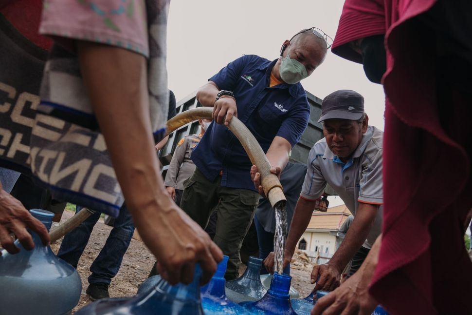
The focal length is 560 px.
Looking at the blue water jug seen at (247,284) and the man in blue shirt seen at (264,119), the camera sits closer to the blue water jug.
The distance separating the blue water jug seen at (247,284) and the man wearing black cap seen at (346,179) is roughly 3 ft.
